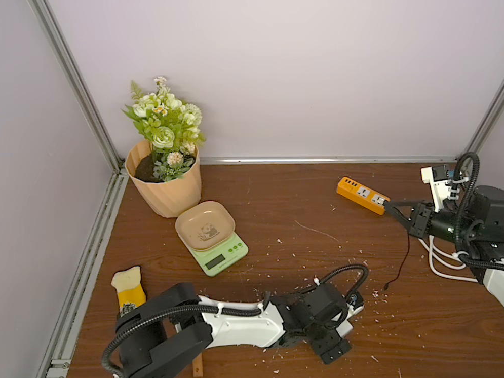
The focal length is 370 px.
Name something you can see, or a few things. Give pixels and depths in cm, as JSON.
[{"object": "beige panda scale bowl", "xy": [205, 224], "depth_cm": 102.9}, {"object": "green white artificial flowers", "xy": [172, 127], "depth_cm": 94.0}, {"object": "beige flower pot", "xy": [182, 196], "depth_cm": 99.2}]
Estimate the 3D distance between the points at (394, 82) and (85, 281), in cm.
102.9
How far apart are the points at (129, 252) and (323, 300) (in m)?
0.60
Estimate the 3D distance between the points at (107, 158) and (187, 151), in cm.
36.6
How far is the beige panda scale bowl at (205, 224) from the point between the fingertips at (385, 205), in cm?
49.5
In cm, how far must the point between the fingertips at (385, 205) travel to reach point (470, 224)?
18.6
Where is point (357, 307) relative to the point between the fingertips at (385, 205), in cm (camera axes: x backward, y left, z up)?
2.0, 6.5, -21.5
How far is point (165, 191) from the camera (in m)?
0.97
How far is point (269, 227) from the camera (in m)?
1.08
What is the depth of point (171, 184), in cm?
94.6
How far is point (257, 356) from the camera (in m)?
0.84
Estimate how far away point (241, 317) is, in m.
0.55
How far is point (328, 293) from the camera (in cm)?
67.8
